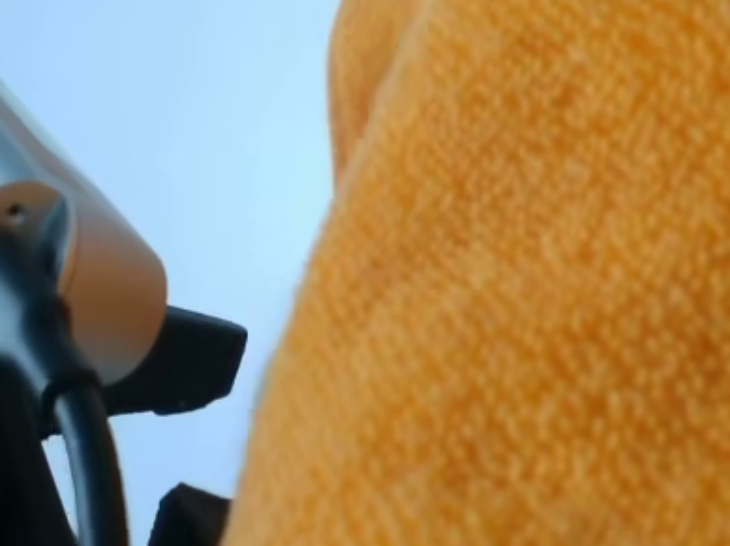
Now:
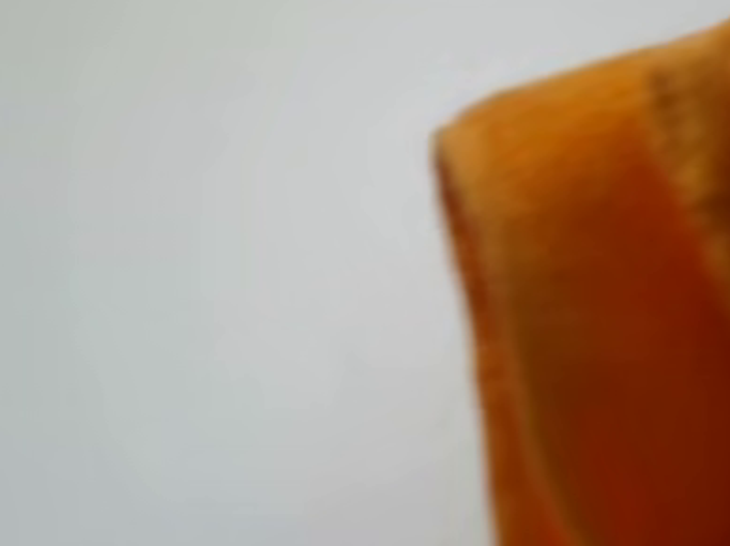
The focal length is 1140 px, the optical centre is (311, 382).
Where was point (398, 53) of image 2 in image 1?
[127, 118]
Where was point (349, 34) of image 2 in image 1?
[92, 116]
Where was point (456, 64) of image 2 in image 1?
[165, 110]
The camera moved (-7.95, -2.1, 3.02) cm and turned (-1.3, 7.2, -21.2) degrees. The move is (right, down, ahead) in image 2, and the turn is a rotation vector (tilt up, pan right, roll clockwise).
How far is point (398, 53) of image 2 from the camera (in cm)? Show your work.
In image 1: (127, 118)
Lens distortion: small
With the camera's turn undone = (127, 118) rotated by (1.3, -7.2, 21.2) degrees = (95, 8)
Shift in x = 95 - 398 = -303 px
Pixels from centre = 95 - 311 = -216 px
Depth = (focal length * move right - pixels from centre * move ahead) / shift = (1140 * (-7.95) - (-216) * 3.02) / (-303) = (-9063 - (-652.32)) / (-303) = -8410.68 / (-303) = 27.8 cm
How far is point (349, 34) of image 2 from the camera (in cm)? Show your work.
In image 1: (92, 116)
Lens distortion: small
With the camera's turn undone = (92, 116) rotated by (1.3, -7.2, 21.2) degrees = (62, -9)
Shift in x = 62 - 349 = -287 px
Pixels from centre = 62 - 311 = -249 px
Depth = (focal length * move right - pixels from centre * move ahead) / shift = (1140 * (-7.95) - (-249) * 3.02) / (-287) = (-9063 - (-751.98)) / (-287) = -8311.02 / (-287) = 29.0 cm
